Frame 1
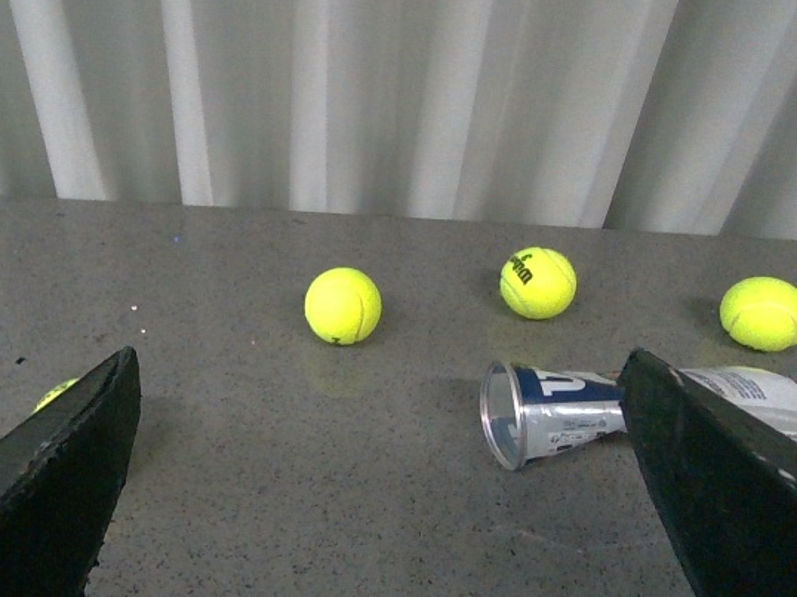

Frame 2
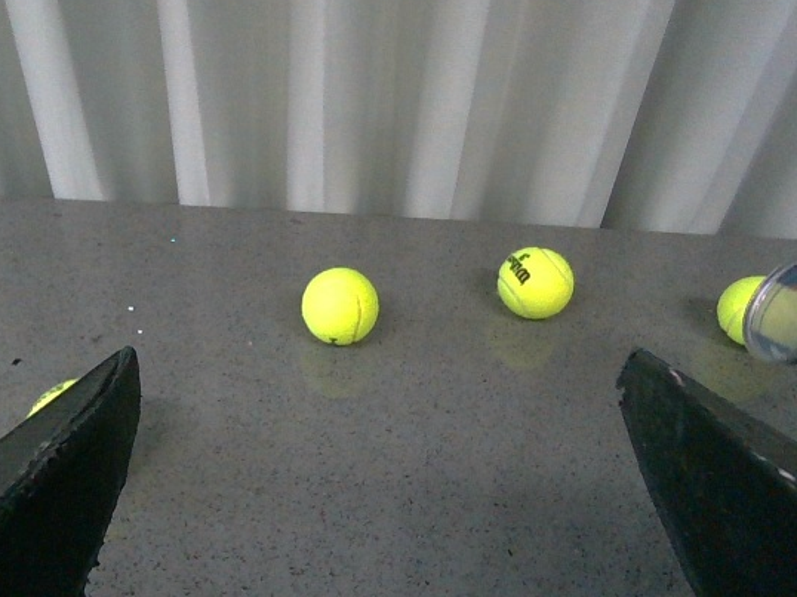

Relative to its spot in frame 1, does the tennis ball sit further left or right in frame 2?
Right.

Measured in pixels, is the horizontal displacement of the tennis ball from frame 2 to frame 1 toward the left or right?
Left.

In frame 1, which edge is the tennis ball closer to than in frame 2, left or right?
Left.

